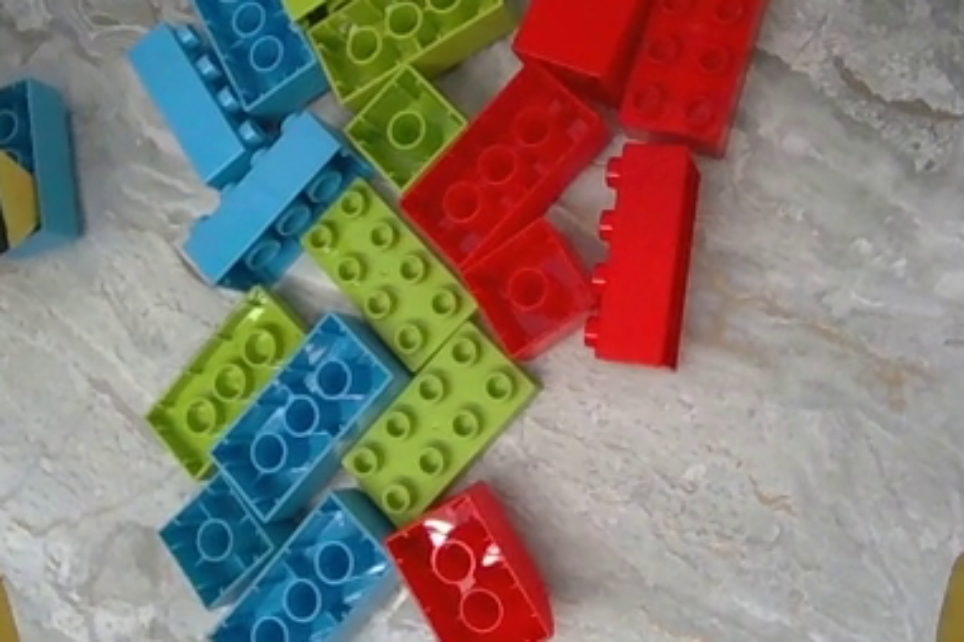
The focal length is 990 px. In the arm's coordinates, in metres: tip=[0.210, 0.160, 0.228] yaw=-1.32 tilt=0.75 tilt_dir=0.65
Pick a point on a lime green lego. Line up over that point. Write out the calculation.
Lime green lego: at (471, 390)
Going straight down, the gripper lands at: (723, 512)
Offset right in the image ≈ -0.074 m
Offset up in the image ≈ 0.039 m
Image right, in the arm's axes = (cos(yaw), sin(yaw)) = (cos(-1.32), sin(-1.32)) = (0.248, -0.969)
Image up, in the arm's axes = (-sin(yaw), cos(yaw)) = (0.969, 0.248)
Move = offset right × image right + offset up × image up = -0.074 × (0.248, -0.969) + 0.039 × (0.969, 0.248) = (0.019, 0.081) m
Target = tip + move = (0.210, 0.160) + (0.019, 0.081) = (0.229, 0.241) m
Distance to move = √(0.019² + 0.081²) = 0.083 m
Lined up before moving (within 0.02 m)? 0.083 ≥ 0.02, so no
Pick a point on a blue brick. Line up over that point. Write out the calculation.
Blue brick: at (330, 575)
Going straight down, the gripper lands at: (723, 512)
Offset right in the image ≈ -0.118 m
Offset up in the image ≈ -0.017 m
Image right, in the arm's axes = (cos(yaw), sin(yaw)) = (cos(-1.32), sin(-1.32)) = (0.248, -0.969)
Image up, in the arm's axes = (-sin(yaw), cos(yaw)) = (0.969, 0.248)
Move = offset right × image right + offset up × image up = -0.118 × (0.248, -0.969) + (-0.017) × (0.969, 0.248) = (-0.046, 0.110) m
Target = tip + move = (0.210, 0.160) + (-0.046, 0.110) = (0.164, 0.270) m
Distance to move = √((-0.046)² + 0.110²) = 0.119 m
Lined up before moving (within 0.02 m)? 0.119 ≥ 0.02, so no
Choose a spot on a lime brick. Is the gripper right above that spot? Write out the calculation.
Lime brick: at (408, 120)
Going straight down, the gripper lands at: (723, 512)
Offset right in the image ≈ -0.089 m
Offset up in the image ≈ 0.127 m
Image right, in the arm's axes = (cos(yaw), sin(yaw)) = (cos(-1.32), sin(-1.32)) = (0.248, -0.969)
Image up, in the arm's axes = (-sin(yaw), cos(yaw)) = (0.969, 0.248)
Move = offset right × image right + offset up × image up = -0.089 × (0.248, -0.969) + 0.127 × (0.969, 0.248) = (0.101, 0.118) m
Target = tip + move = (0.210, 0.160) + (0.101, 0.118) = (0.311, 0.278) m
Distance to move = √(0.101² + 0.118²) = 0.155 m
Lined up (within 0.02 m)? 0.155 ≥ 0.02, so no
